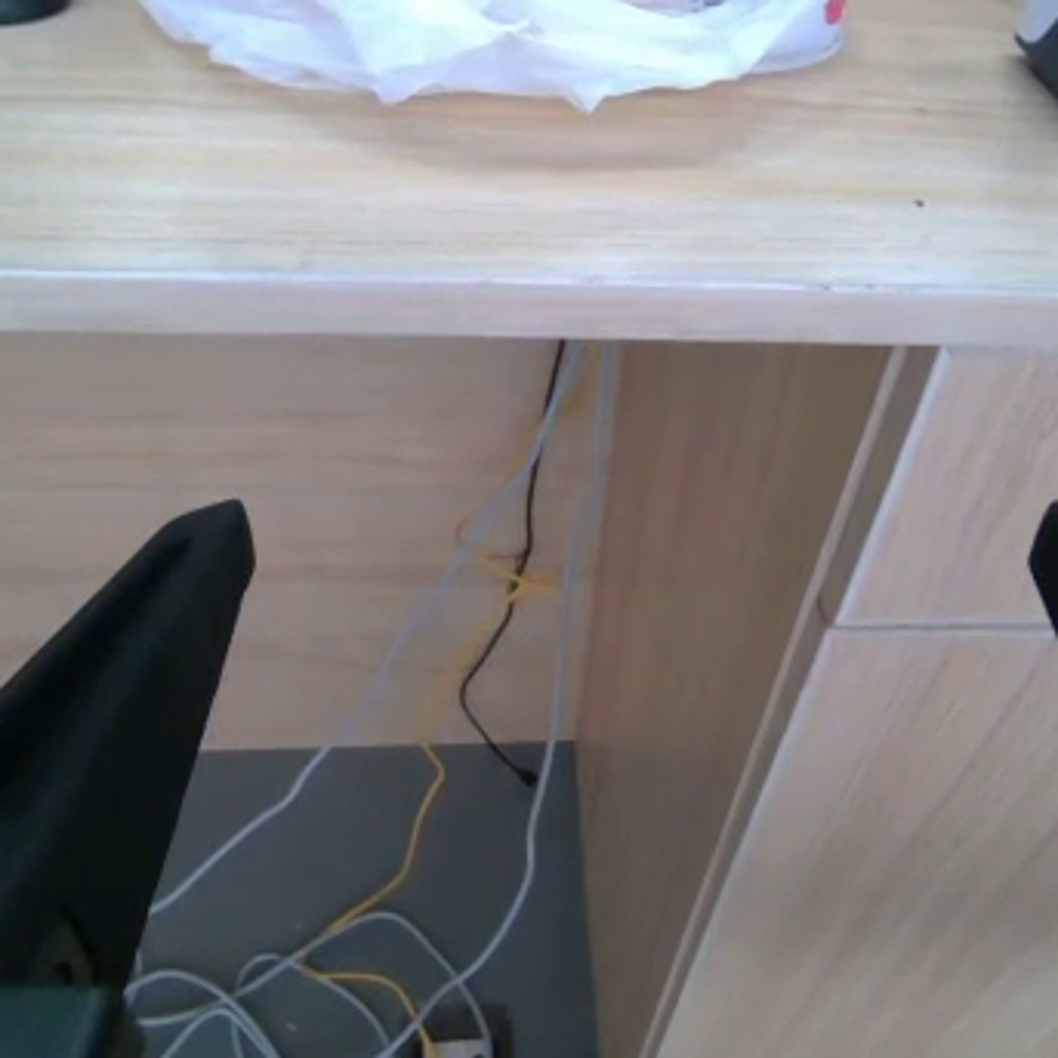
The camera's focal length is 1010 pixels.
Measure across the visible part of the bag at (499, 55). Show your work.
Physical size: about 21.6 cm
Edge pixels: (214, 55), (828, 55)
Size in the image = 828 - 214 = 614 px
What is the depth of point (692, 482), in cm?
59.5
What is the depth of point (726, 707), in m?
0.52
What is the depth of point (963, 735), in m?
0.45
